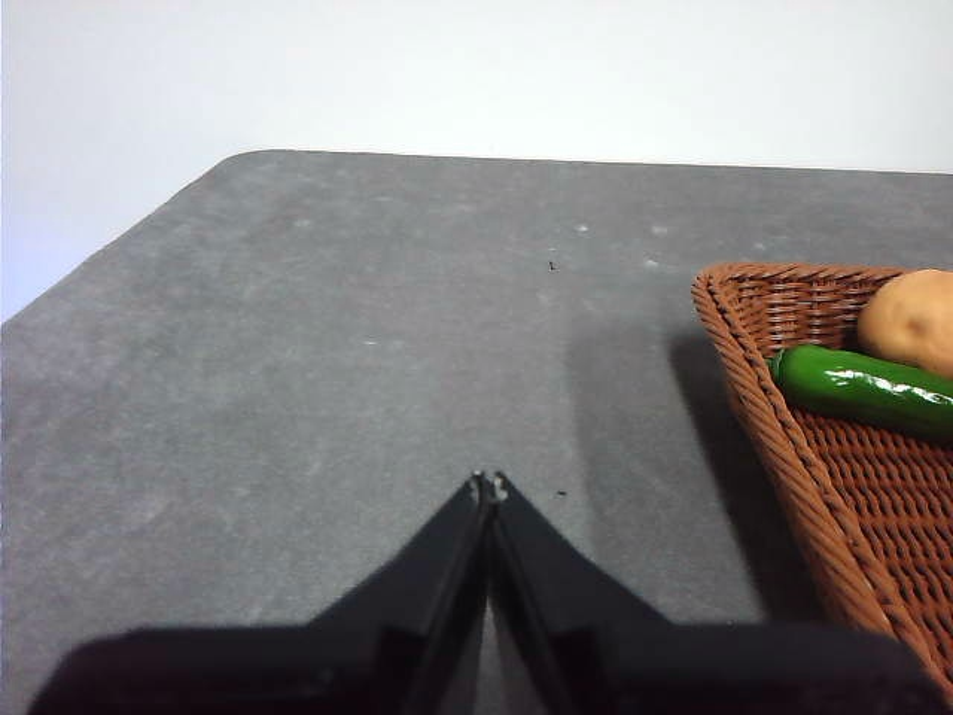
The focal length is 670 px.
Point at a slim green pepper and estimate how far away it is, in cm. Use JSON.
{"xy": [839, 383], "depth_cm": 32.9}
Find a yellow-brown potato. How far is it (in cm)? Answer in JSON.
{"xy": [904, 326], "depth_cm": 32.8}
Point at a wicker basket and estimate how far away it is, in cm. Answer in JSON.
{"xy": [865, 492], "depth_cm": 30.1}
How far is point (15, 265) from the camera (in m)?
0.823
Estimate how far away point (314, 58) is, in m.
0.708
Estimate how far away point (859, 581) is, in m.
0.194
